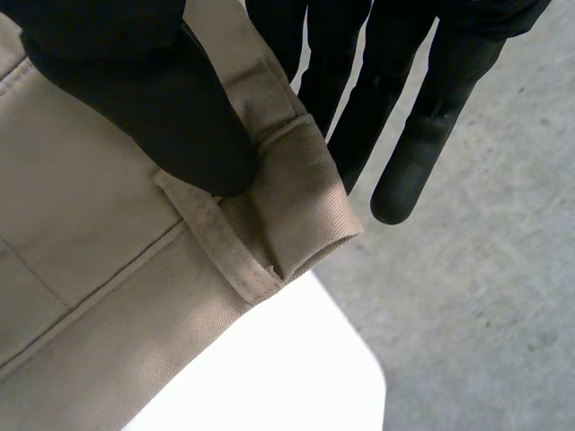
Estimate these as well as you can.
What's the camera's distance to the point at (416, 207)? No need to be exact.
Its depth is about 59 centimetres.
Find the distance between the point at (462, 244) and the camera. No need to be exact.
The point at (462, 244) sits about 58 centimetres away.
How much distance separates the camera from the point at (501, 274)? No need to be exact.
About 57 centimetres from the camera.
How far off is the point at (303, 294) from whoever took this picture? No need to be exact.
62 centimetres.
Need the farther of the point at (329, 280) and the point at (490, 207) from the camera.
the point at (329, 280)
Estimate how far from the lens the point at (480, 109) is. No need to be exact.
Looks like 53 centimetres.
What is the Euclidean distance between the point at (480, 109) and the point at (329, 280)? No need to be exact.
Roughly 38 centimetres.
